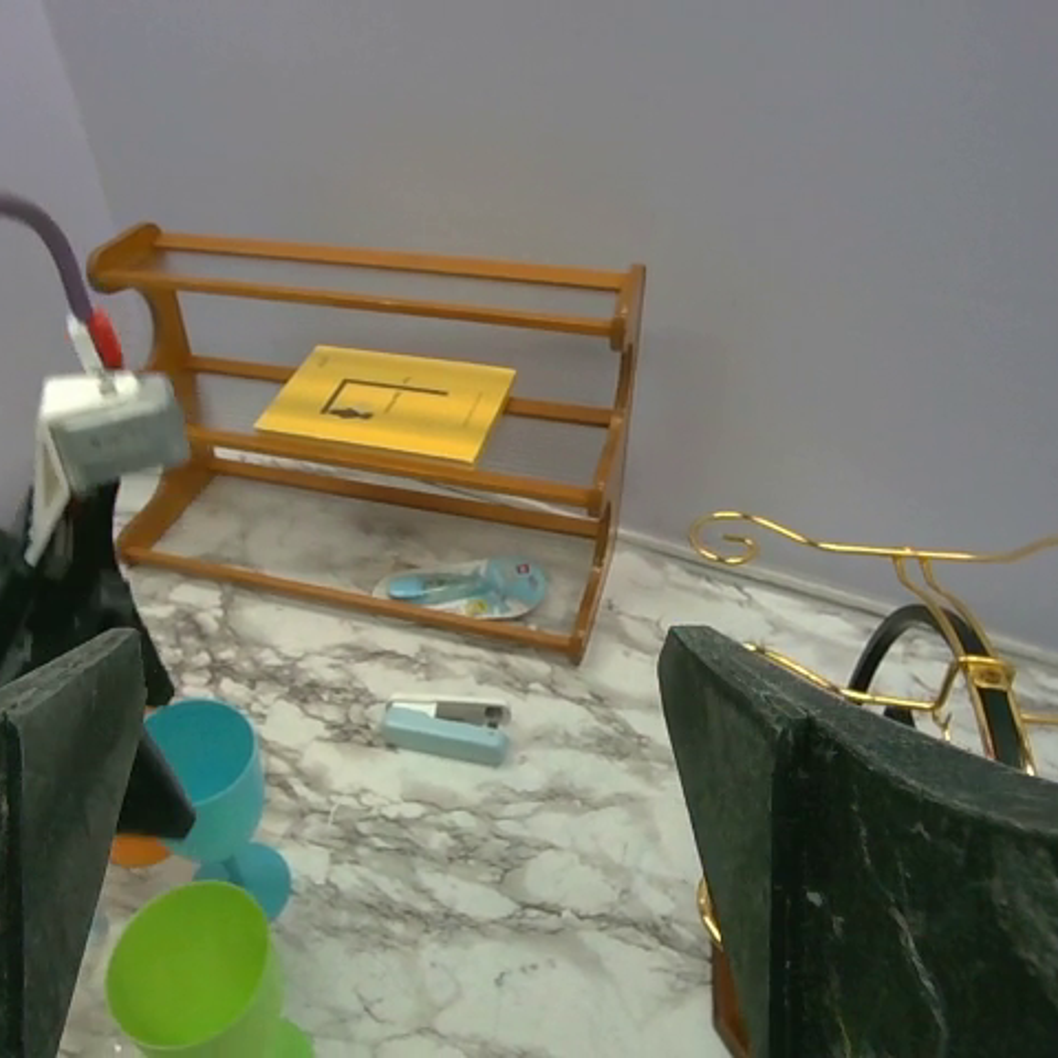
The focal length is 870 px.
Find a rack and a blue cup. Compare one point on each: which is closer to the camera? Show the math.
Rack: pixel (137, 258), depth ≈ 82.3 cm
Blue cup: pixel (206, 739), depth ≈ 56.4 cm
Depths: 56.4 < 82.3
Closer to the camera: blue cup
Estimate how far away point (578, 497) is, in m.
0.713
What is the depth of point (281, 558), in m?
0.916
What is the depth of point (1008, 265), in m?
0.629
